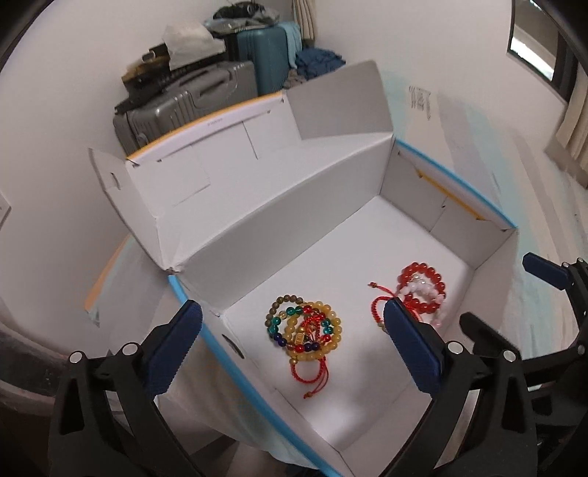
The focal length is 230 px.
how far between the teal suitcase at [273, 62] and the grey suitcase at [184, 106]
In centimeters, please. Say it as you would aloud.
forty-six centimetres
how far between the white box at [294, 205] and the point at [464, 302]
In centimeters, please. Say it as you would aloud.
twenty-seven centimetres
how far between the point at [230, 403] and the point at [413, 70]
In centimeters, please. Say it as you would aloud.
one hundred thirty-two centimetres
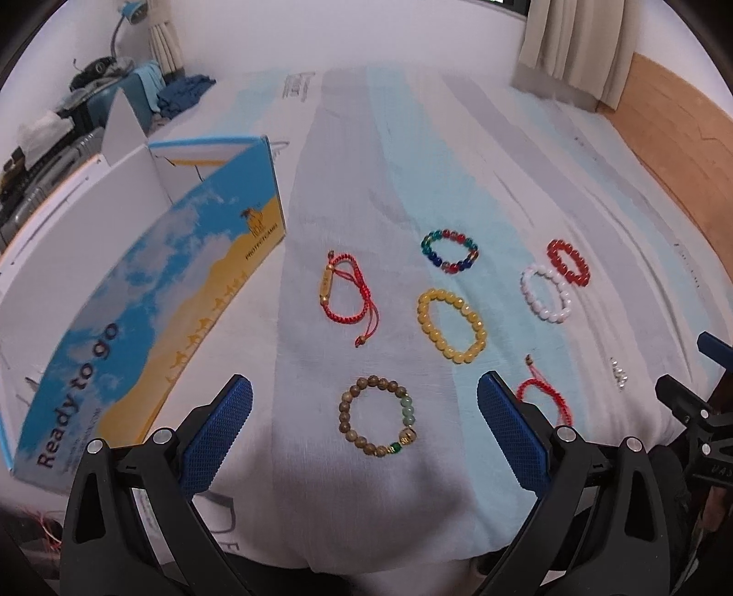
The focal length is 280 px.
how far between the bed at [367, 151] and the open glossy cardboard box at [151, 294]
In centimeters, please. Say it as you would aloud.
forty-two centimetres
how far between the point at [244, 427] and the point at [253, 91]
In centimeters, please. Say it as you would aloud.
one hundred centimetres
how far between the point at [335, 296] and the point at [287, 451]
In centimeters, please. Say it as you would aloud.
fourteen centimetres
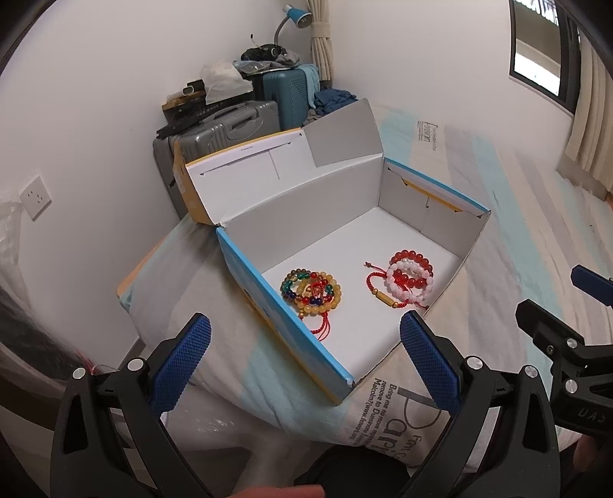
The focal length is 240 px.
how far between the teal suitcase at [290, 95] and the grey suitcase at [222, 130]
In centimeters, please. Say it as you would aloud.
forty-one centimetres
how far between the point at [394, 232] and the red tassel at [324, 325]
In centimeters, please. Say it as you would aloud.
twenty-four centimetres
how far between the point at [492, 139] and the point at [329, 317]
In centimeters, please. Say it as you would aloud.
one hundred thirty centimetres
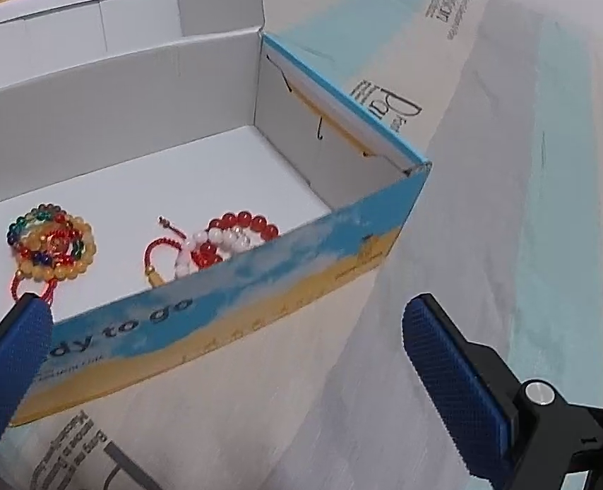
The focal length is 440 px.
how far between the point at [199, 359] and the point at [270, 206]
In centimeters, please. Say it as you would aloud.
seventeen centimetres
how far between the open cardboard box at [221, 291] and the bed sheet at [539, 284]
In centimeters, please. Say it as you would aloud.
thirty-six centimetres
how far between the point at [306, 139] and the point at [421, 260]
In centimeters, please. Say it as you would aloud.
sixteen centimetres
